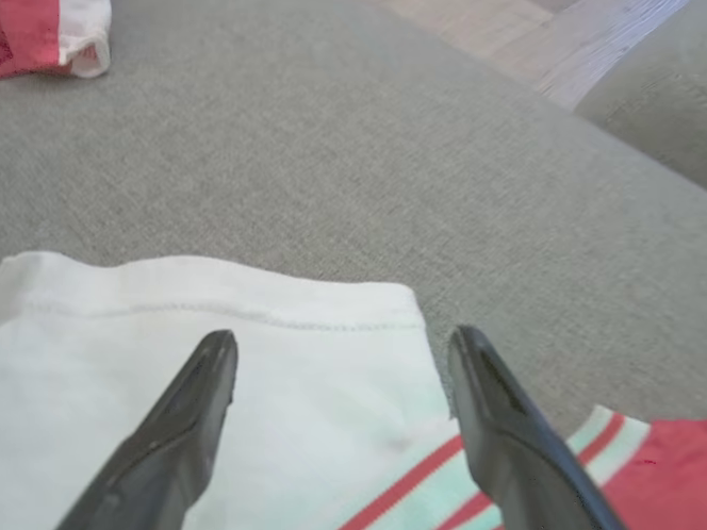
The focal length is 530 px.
**Need the closer of the white cloth seen at 98,387 and the spot at 527,512 to the camera. Tell me briefly.**
the spot at 527,512

**From this vantage point, how far off is the spot at 323,487? Tell me briefly.**
Around 126 mm.

**What's the depth of the spot at 464,156 in this frame? Tell me briefly.**
Somewhere near 217 mm.

